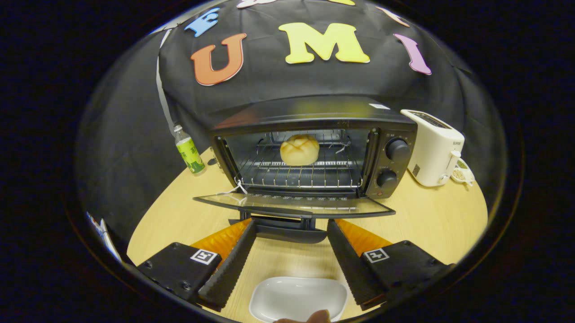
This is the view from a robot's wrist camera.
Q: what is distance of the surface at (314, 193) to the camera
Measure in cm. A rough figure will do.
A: 28 cm
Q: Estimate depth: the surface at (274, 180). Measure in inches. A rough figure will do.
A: 12 in
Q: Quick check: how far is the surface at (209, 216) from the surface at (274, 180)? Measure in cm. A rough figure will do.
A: 19 cm
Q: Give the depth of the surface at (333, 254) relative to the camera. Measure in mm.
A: 192 mm
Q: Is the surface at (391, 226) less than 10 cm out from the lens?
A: no
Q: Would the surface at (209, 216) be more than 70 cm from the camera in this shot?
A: no
